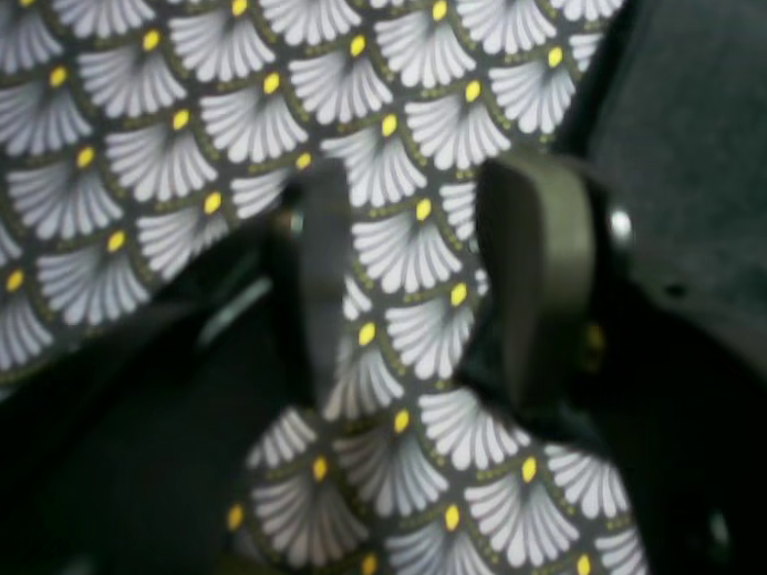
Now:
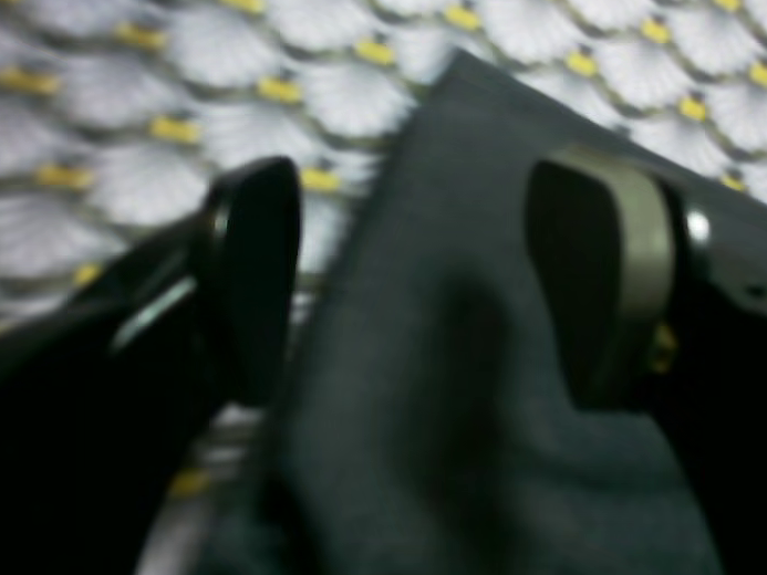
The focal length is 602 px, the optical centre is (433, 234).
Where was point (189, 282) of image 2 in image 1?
on the gripper
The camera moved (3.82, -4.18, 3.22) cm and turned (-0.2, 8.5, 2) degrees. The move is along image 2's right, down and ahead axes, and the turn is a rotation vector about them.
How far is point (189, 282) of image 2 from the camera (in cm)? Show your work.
In image 1: it moves with the camera, so can't triangulate
Depth ≈ 8.2 cm
